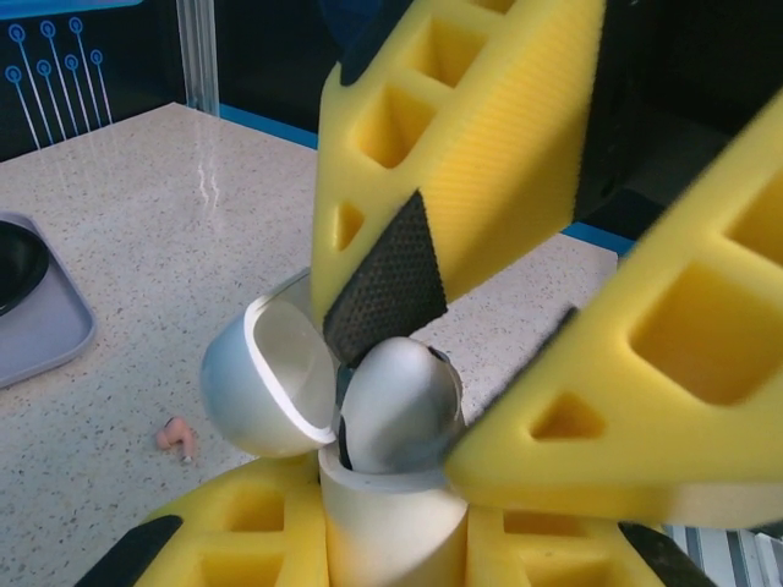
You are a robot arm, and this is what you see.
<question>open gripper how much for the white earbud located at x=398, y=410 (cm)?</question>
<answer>The estimated width of the white earbud located at x=398, y=410 is 1.7 cm.</answer>
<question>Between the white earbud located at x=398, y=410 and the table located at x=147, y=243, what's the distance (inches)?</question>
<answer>The distance of the white earbud located at x=398, y=410 from the table located at x=147, y=243 is about 19.0 in.</answer>
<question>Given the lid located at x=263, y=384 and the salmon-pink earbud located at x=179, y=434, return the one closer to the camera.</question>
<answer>Between the salmon-pink earbud located at x=179, y=434 and the lid located at x=263, y=384, the nearer to the camera turns out to be the lid.</answer>
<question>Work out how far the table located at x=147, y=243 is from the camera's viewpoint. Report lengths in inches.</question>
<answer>The distance from the camera to the table located at x=147, y=243 is 18.6 in.</answer>
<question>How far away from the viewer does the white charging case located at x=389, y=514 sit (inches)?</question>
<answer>Relative to the camera, the white charging case located at x=389, y=514 sits at a depth of 2.2 in.</answer>
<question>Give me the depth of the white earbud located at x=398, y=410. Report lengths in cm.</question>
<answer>The white earbud located at x=398, y=410 has a depth from the camera of 6.2 cm.</answer>
